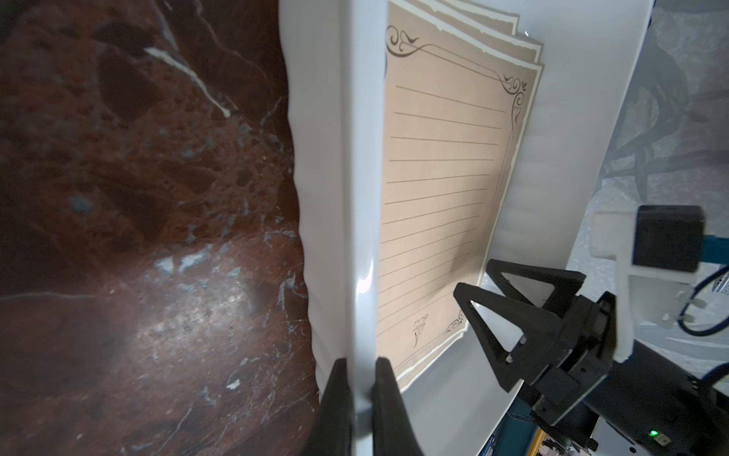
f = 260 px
Input: Along the hand's own axes, what displacement gets it to the paper at (x=459, y=89)?
Output: 0.060 m to the right / 0.088 m up / 0.117 m forward
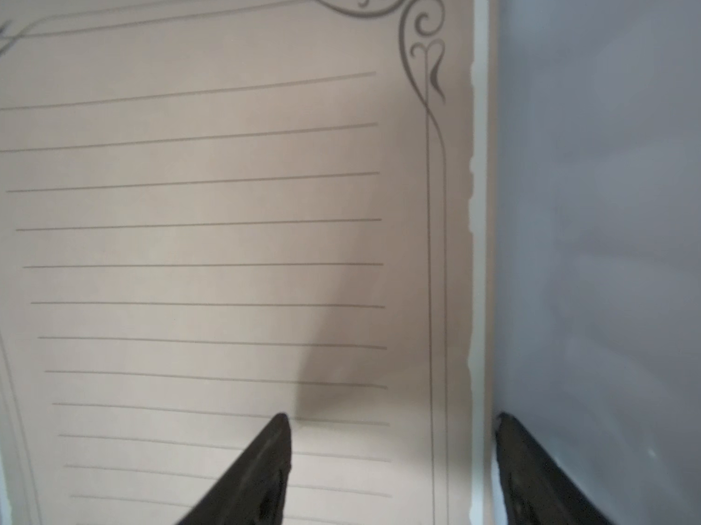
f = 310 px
Input: Along the hand's own axes, what displacement gets it to the paper at (x=214, y=132)?
Output: 0.052 m to the left / 0.076 m up / 0.031 m forward
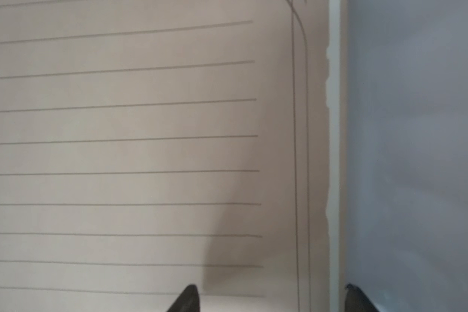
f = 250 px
Input: Along the hand's own axes, what displacement gets it to the paper at (x=125, y=129)?
Output: 0.055 m to the left / 0.053 m up / 0.024 m forward
